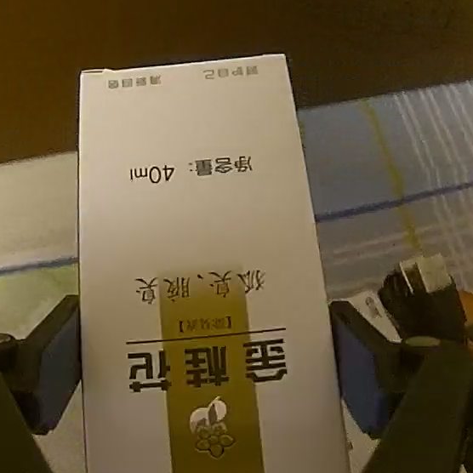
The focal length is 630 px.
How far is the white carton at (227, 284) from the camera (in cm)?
13.8
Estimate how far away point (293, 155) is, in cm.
14.5
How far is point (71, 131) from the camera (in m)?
0.295
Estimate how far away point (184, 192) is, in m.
0.143
